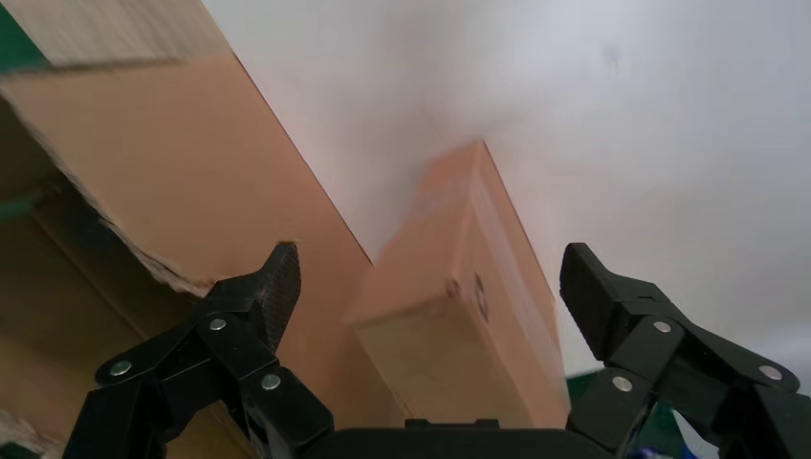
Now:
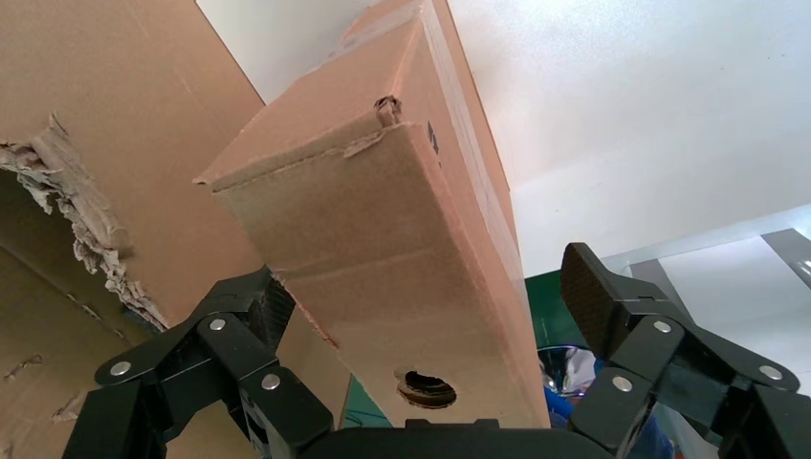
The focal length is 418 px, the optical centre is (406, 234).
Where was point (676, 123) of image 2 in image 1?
[693, 233]
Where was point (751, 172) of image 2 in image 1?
[776, 274]
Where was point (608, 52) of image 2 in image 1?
[622, 180]
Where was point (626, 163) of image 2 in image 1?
[653, 266]
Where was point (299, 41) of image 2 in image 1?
[372, 178]
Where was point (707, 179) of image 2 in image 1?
[734, 280]
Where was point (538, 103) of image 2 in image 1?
[567, 219]
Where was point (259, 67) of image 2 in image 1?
[341, 197]
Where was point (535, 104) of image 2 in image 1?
[564, 220]
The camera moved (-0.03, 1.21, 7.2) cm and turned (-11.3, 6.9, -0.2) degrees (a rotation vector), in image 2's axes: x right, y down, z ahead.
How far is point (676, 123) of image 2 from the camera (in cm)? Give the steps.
Match in image 1: (693, 233)
Lens distortion: small
Corrected for the turn = (693, 233) rotated by (11.3, -6.9, 0.2) degrees = (629, 153)
Parallax in x = 629 − 676 = -47 px
Pixels from centre = 629 − 406 = 223 px
Depth = (focal length × move right − pixels from centre × move ahead) / parallax = (418 × (-0.03) − 223 × 7.2) / (-47) = (-12.54 − 1605.6) / (-47) = -1618.14 / (-47) = 34.4 cm
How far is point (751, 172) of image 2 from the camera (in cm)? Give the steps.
Match in image 1: (776, 274)
Lens distortion: small
Corrected for the turn = (776, 274) rotated by (11.3, -6.9, 0.2) degrees = (695, 192)
Parallax in x = 695 − 751 = -56 px
Pixels from centre = 695 − 406 = 289 px
Depth = (focal length × move right − pixels from centre × move ahead) / parallax = (418 × (-0.03) − 289 × 7.2) / (-56) = (-12.54 − 2080.8) / (-56) = -2093.34 / (-56) = 37.4 cm
